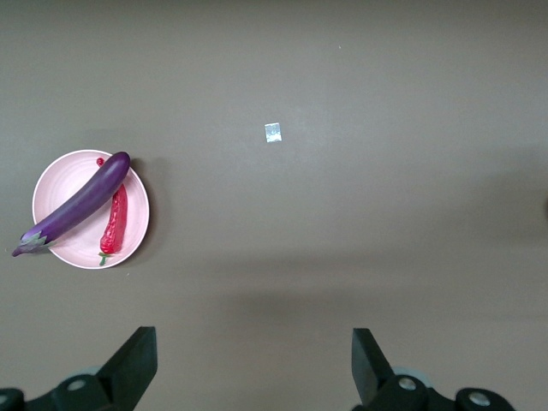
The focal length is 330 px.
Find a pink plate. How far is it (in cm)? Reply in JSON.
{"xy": [65, 175], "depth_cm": 56.0}
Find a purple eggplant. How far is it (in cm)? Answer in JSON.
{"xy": [105, 181], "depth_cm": 50.7}
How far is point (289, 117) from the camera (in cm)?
54.3
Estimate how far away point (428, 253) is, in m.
0.55
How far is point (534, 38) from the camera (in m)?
0.51
